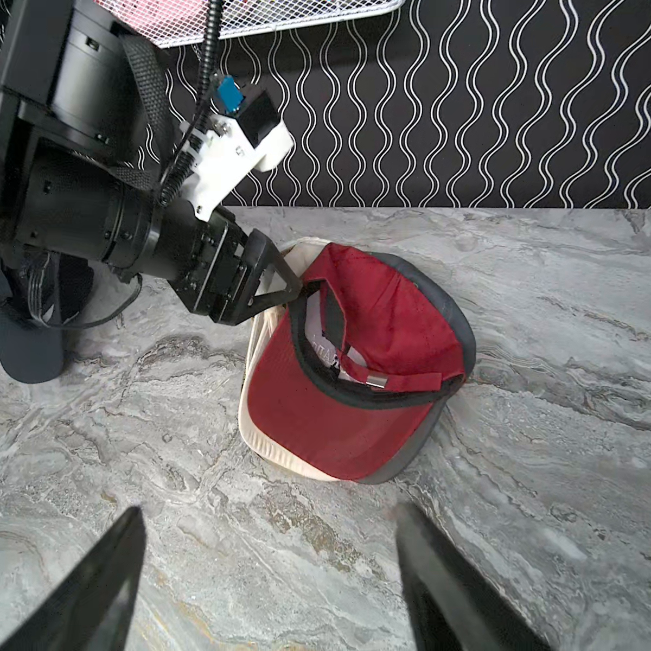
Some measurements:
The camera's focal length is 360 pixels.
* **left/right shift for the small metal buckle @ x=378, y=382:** Right 110mm.
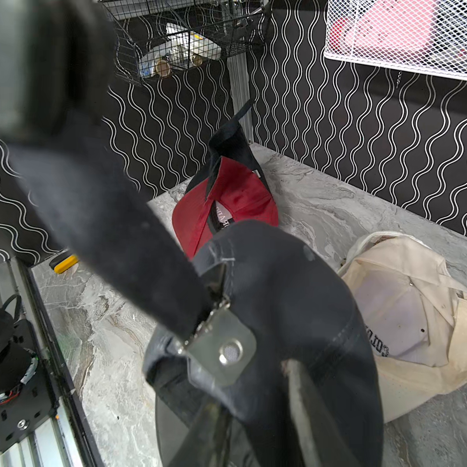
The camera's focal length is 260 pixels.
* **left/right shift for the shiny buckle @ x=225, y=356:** Left 11mm.
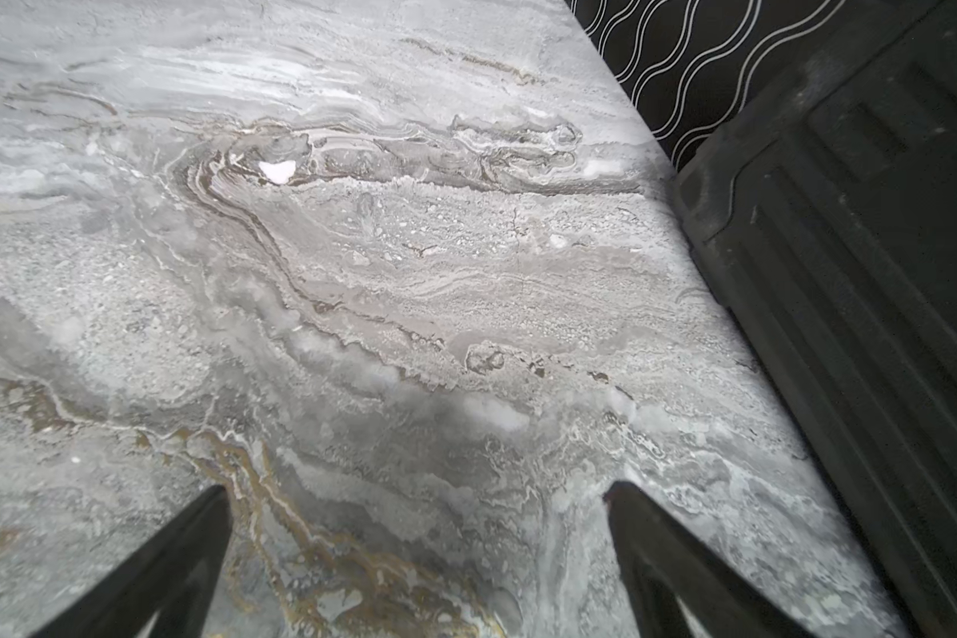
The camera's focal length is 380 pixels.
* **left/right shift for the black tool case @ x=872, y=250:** Right 186mm.
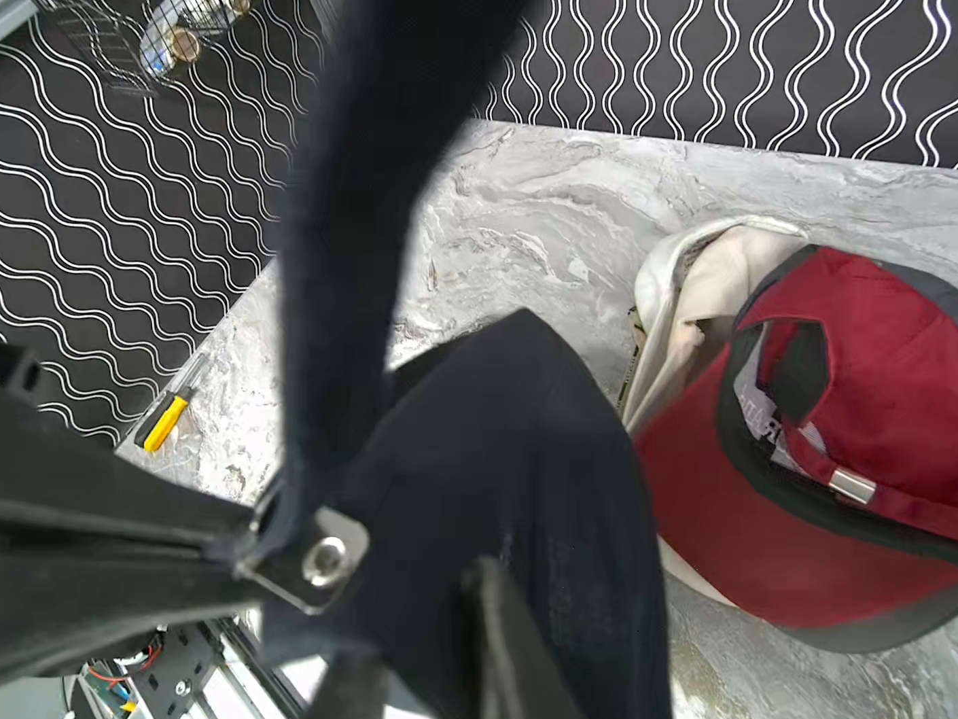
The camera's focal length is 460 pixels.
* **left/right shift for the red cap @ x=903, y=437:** Right 309mm.
